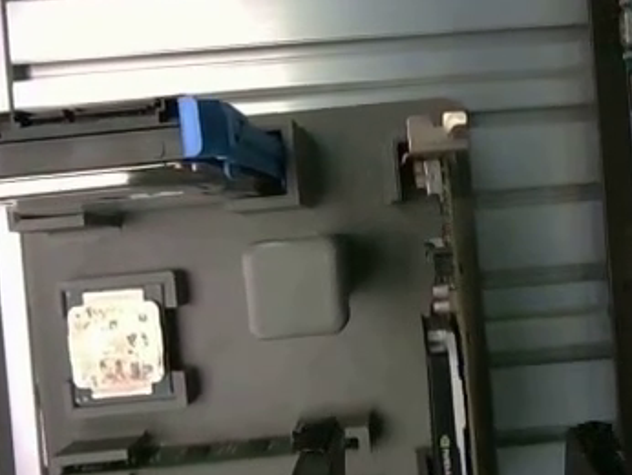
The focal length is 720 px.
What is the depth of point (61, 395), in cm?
34.7
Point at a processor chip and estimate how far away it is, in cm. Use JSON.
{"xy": [114, 329], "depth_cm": 33.2}
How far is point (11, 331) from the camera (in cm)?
35.3
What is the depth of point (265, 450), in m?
0.330
